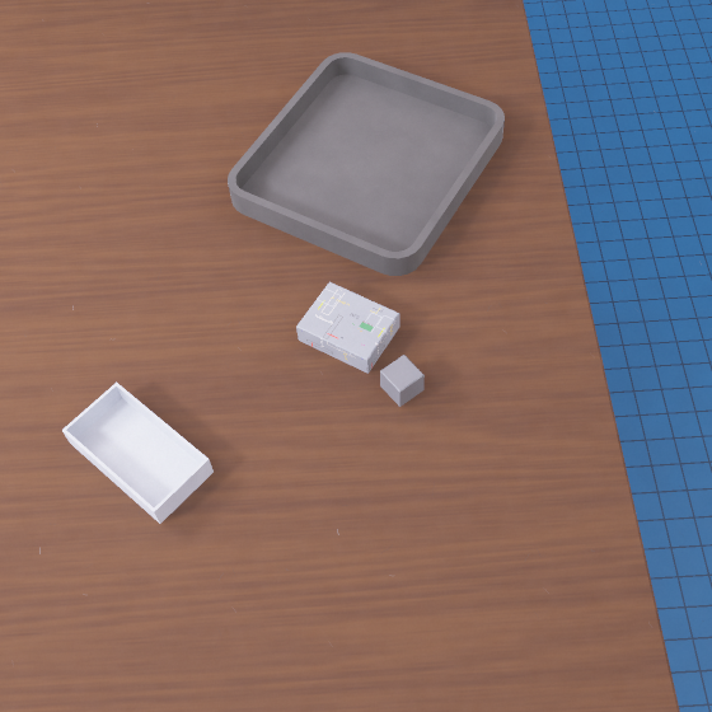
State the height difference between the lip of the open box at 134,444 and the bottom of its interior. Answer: About 2 cm
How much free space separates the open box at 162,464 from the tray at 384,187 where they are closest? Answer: About 19 cm
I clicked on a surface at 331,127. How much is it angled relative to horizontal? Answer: About 0°
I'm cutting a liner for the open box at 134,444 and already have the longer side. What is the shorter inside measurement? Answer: About 5 cm
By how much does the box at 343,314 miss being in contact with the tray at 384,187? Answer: About 4 cm
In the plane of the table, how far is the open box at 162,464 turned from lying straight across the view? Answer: About 41°
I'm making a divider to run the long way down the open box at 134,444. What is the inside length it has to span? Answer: About 9 cm
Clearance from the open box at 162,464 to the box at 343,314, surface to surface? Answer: About 12 cm
